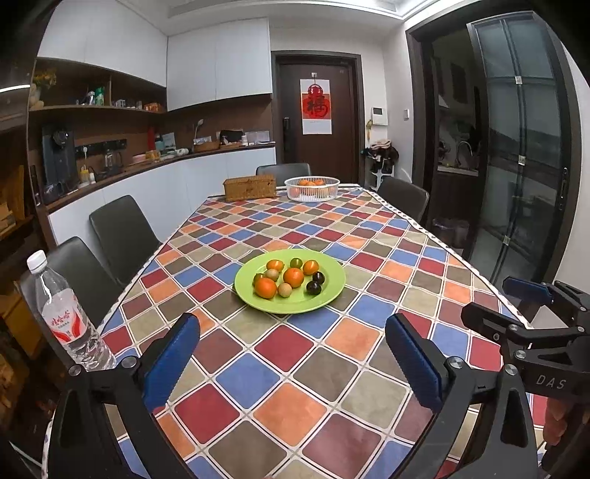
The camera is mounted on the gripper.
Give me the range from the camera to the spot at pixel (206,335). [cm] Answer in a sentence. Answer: Looking through the camera, the spot at pixel (206,335) is about 33.2 cm away.
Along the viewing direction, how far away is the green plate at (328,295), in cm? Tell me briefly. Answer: The green plate at (328,295) sits 38.6 cm from the camera.
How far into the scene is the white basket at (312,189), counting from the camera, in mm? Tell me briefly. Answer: The depth of the white basket at (312,189) is 943 mm.
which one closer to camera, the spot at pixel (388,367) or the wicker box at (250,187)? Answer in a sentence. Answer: Comparing the spot at pixel (388,367) and the wicker box at (250,187), the smaller distance from the camera belongs to the spot at pixel (388,367).
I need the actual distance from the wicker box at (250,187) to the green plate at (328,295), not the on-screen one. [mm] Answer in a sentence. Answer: The wicker box at (250,187) and the green plate at (328,295) sit about 790 mm from each other.
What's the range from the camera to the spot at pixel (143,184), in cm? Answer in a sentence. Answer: From the lens, the spot at pixel (143,184) is about 119.4 cm away.
